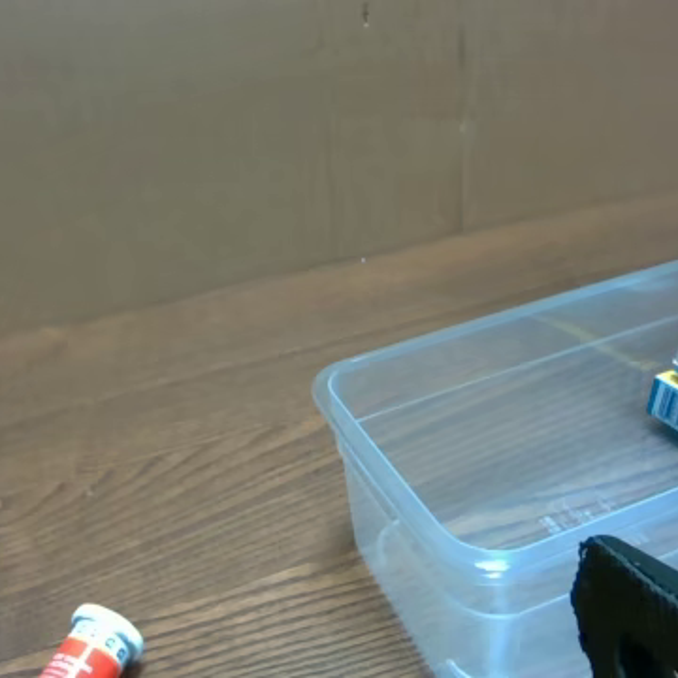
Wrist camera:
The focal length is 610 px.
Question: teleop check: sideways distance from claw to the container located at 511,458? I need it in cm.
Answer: right by 13.1

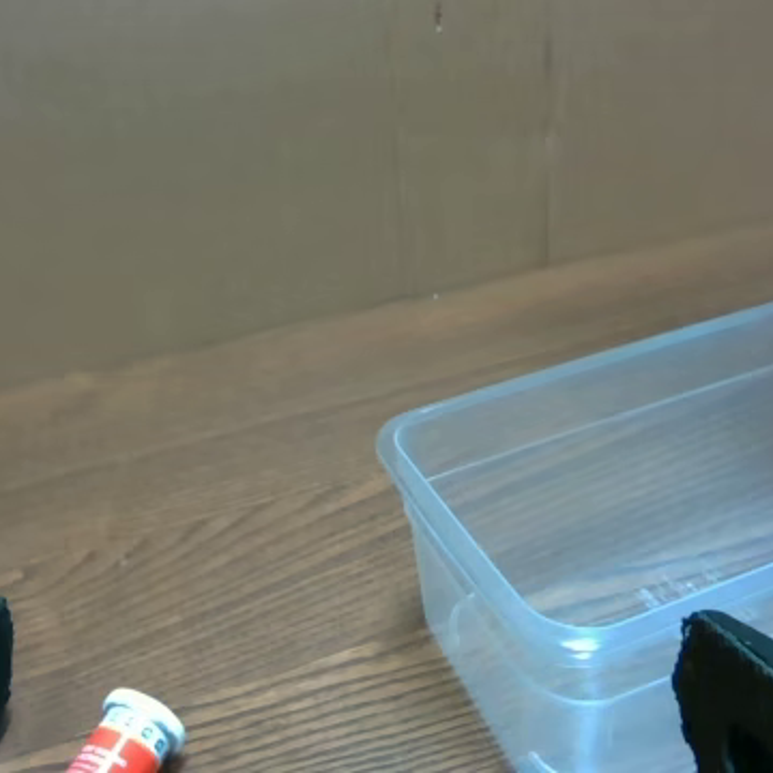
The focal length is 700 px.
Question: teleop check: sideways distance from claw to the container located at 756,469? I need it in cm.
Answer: right by 21.8

